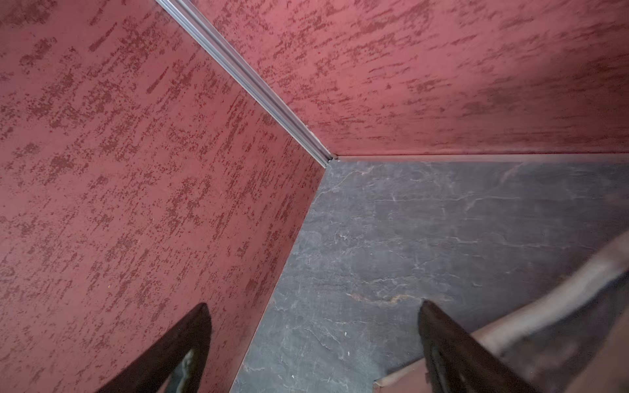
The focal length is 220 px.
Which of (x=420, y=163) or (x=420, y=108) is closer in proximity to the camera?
(x=420, y=108)

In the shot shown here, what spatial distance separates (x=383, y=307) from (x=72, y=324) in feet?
1.793

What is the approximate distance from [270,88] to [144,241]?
40.9 centimetres

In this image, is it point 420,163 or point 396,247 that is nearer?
point 396,247

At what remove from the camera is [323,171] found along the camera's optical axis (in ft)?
2.504

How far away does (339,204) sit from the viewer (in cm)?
57.9

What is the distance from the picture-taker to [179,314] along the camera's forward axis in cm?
49.7

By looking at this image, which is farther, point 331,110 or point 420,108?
point 331,110

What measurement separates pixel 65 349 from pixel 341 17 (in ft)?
2.210

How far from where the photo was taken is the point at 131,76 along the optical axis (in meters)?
0.404

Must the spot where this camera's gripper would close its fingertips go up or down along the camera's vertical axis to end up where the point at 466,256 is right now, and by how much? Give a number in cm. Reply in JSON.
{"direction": "down", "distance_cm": 4.6}

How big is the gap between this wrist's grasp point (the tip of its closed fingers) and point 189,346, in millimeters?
48

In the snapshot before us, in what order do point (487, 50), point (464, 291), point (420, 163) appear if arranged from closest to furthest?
1. point (487, 50)
2. point (464, 291)
3. point (420, 163)

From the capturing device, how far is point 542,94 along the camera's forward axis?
0.920ft

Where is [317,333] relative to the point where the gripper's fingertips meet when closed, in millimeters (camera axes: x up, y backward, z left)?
(-220, -359, -13)

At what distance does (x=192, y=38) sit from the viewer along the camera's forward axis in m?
0.461

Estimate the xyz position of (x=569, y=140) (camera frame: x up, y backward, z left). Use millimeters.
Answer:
(70, -317, -375)

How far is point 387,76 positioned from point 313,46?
13.1cm

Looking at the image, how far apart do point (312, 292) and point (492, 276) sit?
338mm

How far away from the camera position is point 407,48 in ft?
0.994

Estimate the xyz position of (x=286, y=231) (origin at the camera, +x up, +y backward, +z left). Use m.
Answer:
(-0.112, -0.681, 0.076)

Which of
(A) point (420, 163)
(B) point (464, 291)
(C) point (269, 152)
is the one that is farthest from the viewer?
(C) point (269, 152)

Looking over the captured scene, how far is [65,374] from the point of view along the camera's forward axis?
38.2 centimetres

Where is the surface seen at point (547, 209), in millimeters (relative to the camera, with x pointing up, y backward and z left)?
(-24, -323, -348)

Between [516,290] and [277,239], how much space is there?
0.527 metres

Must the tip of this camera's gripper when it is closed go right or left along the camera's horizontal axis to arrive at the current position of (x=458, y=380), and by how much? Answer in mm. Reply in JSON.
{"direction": "right", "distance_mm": 52}

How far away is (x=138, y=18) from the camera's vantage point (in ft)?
1.317
